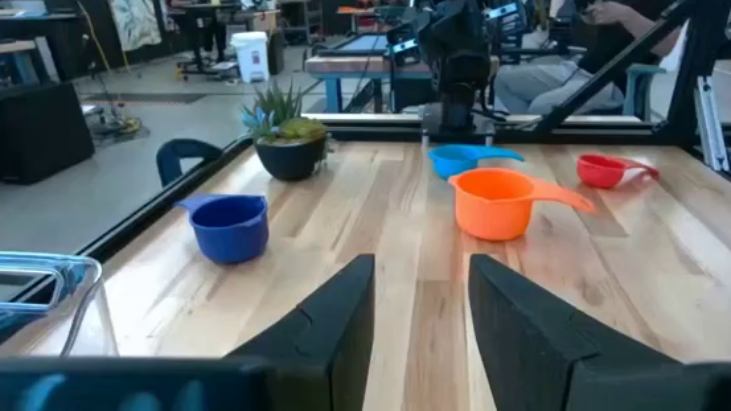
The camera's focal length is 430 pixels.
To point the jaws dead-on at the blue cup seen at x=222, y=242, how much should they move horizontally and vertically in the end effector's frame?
17.1 centimetres left, 12.2 centimetres down.
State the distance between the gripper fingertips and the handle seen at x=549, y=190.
36.1 centimetres.
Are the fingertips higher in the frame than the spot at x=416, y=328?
Yes.
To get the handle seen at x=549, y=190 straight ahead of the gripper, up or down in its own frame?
Down.
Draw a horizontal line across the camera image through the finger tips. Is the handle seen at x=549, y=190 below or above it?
Above.
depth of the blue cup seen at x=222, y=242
41.0 centimetres.
